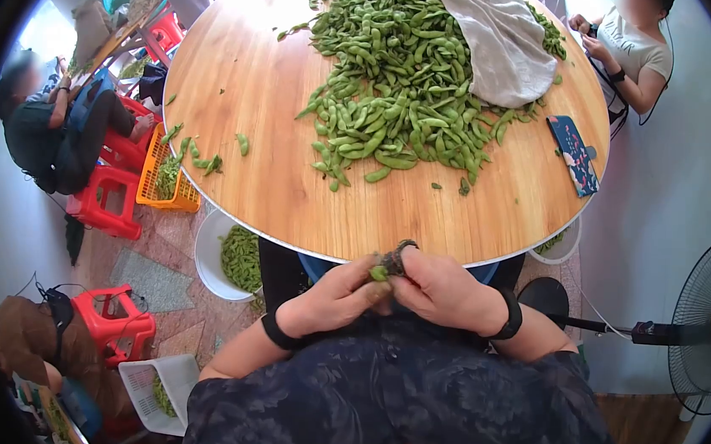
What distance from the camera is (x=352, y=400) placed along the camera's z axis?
186 millimetres

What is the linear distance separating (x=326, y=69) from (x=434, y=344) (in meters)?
0.448

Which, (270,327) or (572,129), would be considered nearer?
(270,327)

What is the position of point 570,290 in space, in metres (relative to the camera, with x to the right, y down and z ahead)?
(1.133, 0.364, 0.989)

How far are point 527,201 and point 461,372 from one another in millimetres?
281

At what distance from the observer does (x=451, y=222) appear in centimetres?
34.0

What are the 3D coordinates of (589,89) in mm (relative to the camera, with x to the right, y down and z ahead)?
(590, -343, 388)

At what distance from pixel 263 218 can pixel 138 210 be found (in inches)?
58.33

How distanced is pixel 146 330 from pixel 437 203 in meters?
1.583

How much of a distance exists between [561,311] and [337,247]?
1.314 metres

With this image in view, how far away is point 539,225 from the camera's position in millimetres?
333

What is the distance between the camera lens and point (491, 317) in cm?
23.0

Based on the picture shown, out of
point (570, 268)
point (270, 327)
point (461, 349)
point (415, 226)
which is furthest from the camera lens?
point (570, 268)

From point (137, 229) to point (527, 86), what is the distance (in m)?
1.818

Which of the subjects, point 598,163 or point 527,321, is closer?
point 527,321

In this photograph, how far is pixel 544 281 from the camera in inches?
40.07

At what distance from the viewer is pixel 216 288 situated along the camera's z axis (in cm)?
72.0

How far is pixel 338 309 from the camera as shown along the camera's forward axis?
0.257m

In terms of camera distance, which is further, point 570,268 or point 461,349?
point 570,268

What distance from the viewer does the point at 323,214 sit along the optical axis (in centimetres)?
34.9

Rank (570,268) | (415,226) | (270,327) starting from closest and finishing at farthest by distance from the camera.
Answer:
(270,327) → (415,226) → (570,268)

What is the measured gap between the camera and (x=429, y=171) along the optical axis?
0.354 meters

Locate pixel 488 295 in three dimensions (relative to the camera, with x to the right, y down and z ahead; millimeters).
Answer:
(141, 79, 243)
